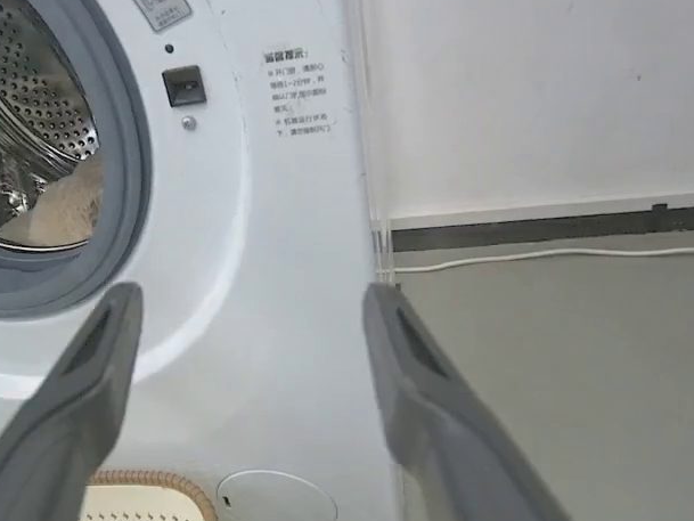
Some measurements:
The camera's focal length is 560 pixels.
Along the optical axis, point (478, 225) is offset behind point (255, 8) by 67 centimetres.
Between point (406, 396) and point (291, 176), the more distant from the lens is point (291, 176).
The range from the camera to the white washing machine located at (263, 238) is 35 centimetres.
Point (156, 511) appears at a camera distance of 49 centimetres.
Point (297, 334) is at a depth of 39 centimetres.
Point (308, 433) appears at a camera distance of 45 centimetres.
